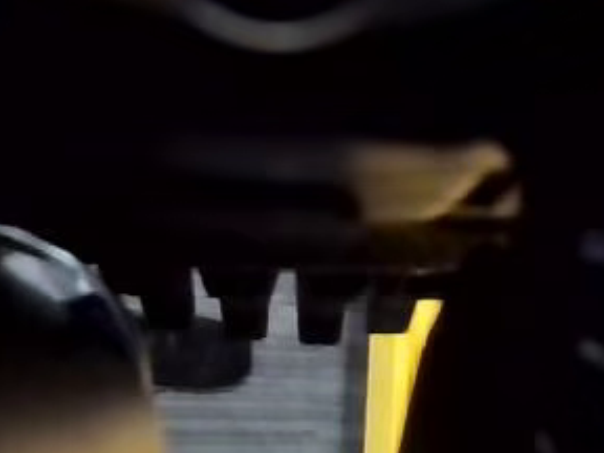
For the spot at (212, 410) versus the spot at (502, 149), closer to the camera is the spot at (502, 149).
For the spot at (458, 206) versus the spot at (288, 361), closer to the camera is the spot at (458, 206).
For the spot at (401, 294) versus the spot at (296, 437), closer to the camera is the spot at (401, 294).
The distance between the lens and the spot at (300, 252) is 3 inches.
